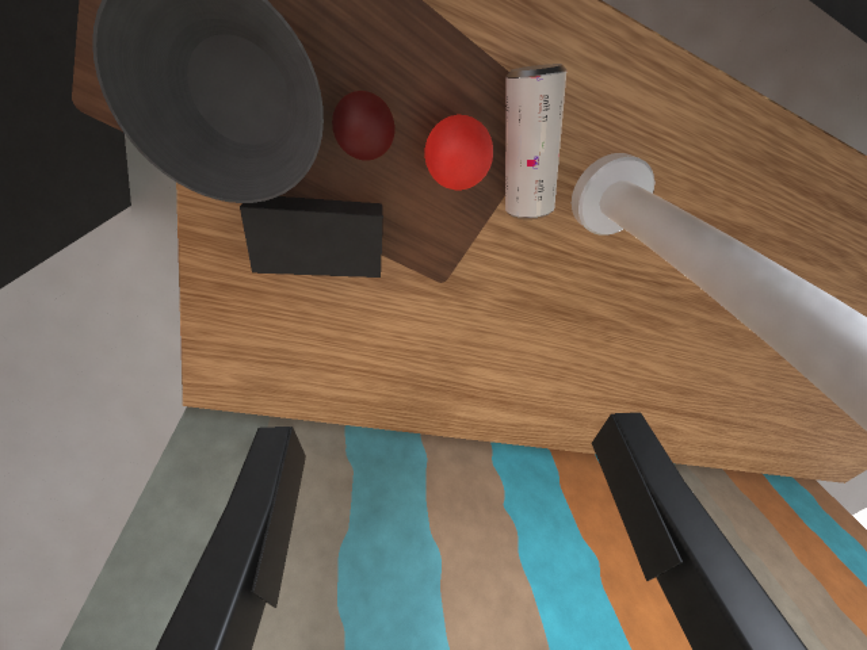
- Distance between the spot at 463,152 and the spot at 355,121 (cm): 10
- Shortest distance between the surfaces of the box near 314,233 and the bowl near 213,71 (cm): 2
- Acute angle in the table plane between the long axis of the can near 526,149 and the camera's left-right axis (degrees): 84
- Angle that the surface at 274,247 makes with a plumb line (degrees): 90
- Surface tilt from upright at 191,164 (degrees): 29
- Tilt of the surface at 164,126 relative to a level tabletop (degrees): 61
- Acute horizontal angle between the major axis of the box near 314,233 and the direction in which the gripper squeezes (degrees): 6
